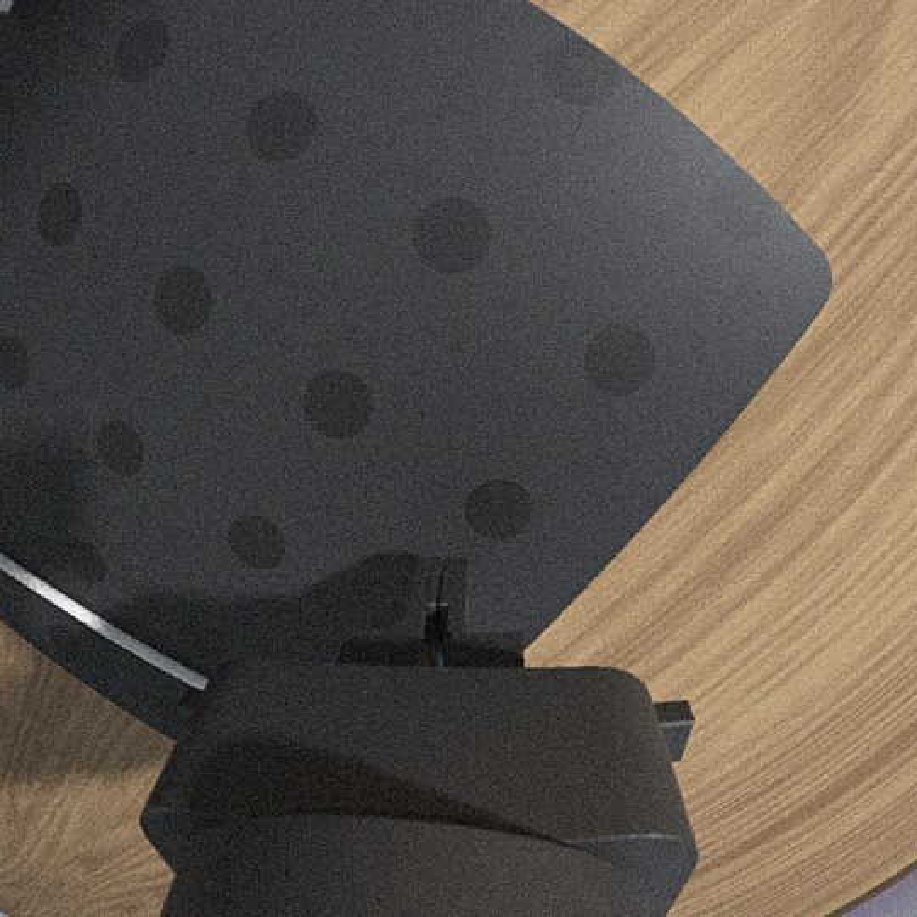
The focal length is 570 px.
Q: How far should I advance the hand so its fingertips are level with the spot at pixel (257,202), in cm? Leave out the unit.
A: 1.1
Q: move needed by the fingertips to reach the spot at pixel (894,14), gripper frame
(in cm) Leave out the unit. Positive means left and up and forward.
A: [-11.7, 15.4, 1.3]
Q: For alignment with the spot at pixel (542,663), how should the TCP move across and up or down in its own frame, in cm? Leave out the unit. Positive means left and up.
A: [-2.7, -3.8]
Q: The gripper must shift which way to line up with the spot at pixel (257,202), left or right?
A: left
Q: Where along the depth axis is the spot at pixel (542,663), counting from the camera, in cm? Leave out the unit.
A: 16.1
